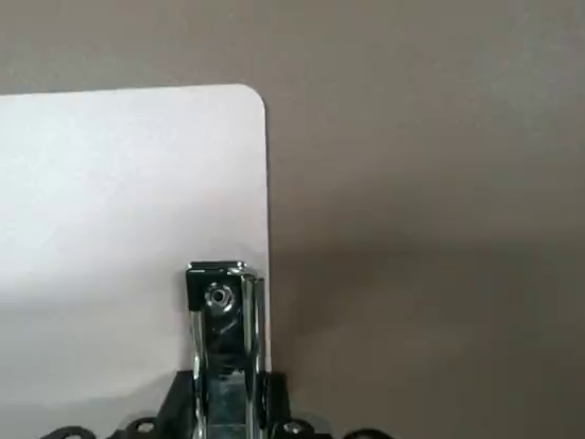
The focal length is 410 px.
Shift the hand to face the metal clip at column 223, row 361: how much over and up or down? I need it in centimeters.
Correction is 0.2 cm to the left and 1.8 cm up.

